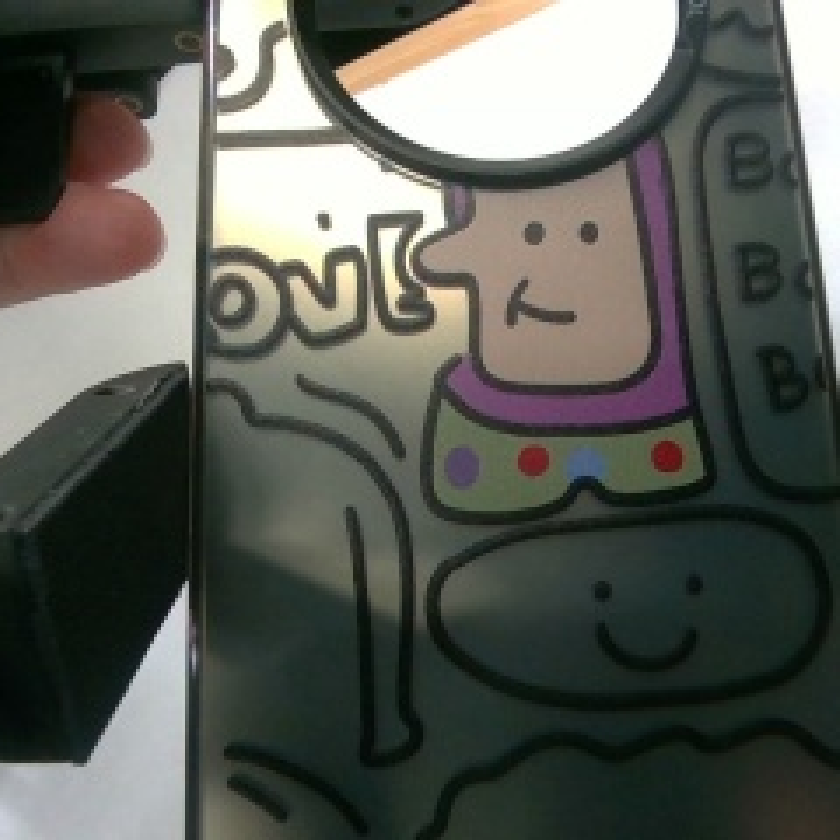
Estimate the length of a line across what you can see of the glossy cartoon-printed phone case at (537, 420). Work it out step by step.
Real span ≈ 8.0 cm
Edge pixels: (201, 420), (834, 420)
Span in pixels = 834 − 201 = 633 px
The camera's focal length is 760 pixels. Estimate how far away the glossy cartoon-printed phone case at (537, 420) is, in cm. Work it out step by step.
Distance = focal length × real span / span in pixels = 760 × 8.0 / 633 = 9.6 cm
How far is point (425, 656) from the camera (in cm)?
9.0
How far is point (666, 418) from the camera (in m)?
0.096
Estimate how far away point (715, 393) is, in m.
0.095
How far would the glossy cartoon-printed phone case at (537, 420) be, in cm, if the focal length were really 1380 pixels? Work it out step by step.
Distance = focal length × real span / span in pixels = 1380 × 8.0 / 633 = 17.4 cm
